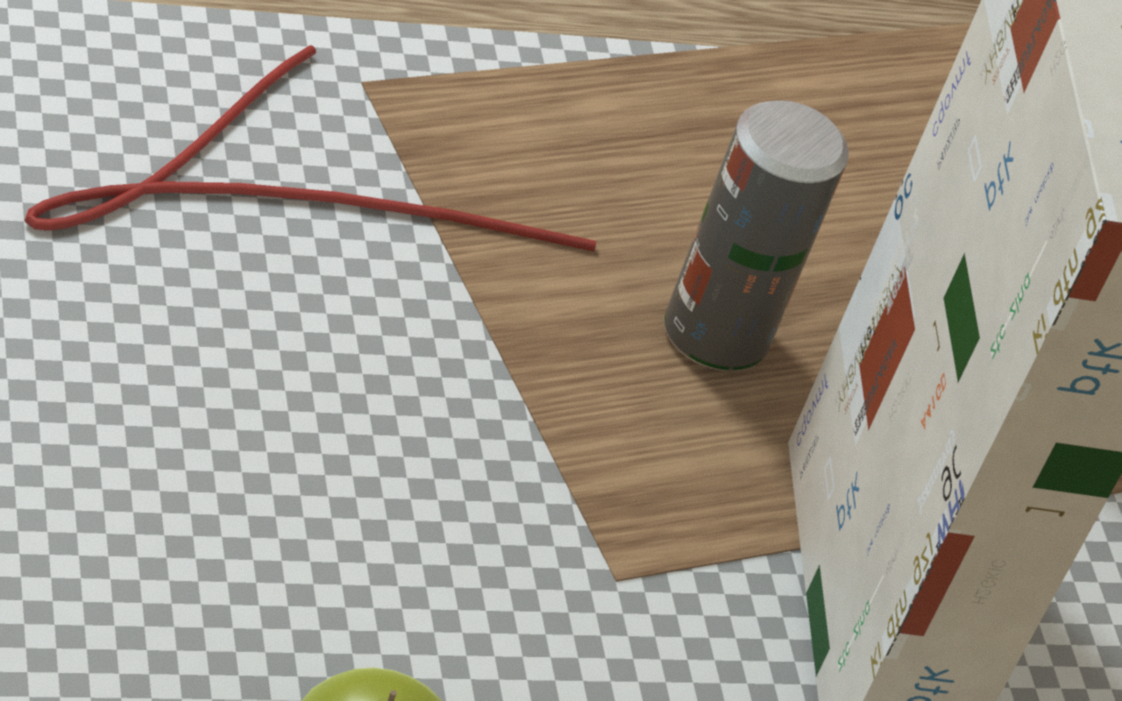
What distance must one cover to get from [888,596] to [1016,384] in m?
0.15

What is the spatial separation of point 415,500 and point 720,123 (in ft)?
1.08

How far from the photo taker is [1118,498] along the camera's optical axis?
5.032ft

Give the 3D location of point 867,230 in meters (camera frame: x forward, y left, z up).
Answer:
(1.623, -0.155, 0.061)

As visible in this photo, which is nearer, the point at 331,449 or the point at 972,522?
the point at 972,522

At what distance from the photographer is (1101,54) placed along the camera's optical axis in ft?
3.96

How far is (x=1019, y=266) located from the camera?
122.0 cm

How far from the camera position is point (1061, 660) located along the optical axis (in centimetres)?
145.1

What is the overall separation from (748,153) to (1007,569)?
0.26m

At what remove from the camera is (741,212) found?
4.772 ft

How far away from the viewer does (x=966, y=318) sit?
1273 millimetres

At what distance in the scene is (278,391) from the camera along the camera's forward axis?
4.752ft

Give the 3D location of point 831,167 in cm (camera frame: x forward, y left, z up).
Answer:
(144.0, -12.2, 8.2)

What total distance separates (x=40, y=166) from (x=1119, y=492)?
0.54 metres

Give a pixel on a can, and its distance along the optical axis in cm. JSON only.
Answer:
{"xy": [755, 235], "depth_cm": 145.8}

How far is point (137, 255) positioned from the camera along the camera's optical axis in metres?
1.49

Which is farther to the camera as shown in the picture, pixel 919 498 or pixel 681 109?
pixel 681 109
